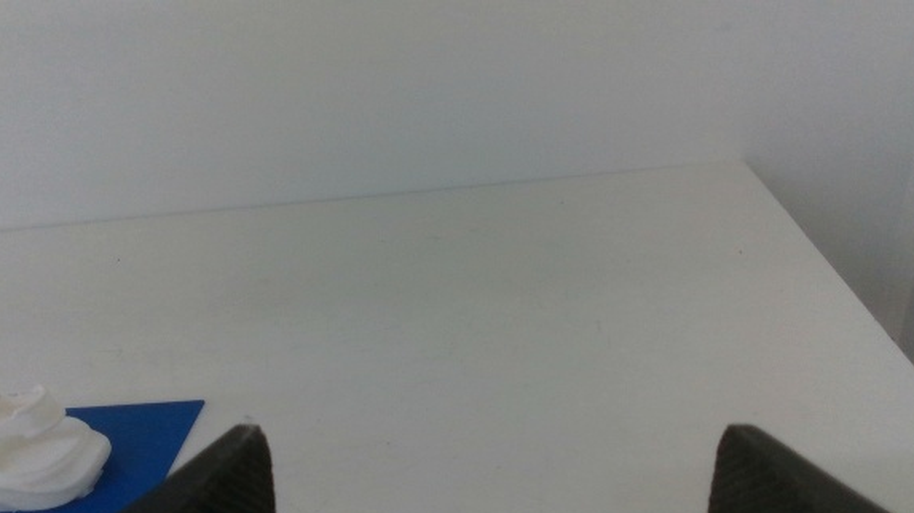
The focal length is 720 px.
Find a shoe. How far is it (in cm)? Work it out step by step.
Location: (15, 446)
Endpoints: (27, 392), (27, 510)
Size in the image = 510 - 392 = 118 px
Actual size ~ 6.1 cm
Depth = focal length * actual size / size in the image = 720 * 6.1 / 118 = 37.2 cm
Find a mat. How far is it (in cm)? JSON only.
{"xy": [133, 434], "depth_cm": 39.5}
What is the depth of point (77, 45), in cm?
58.5
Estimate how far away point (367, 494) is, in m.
0.34
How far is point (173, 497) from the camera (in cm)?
9.1
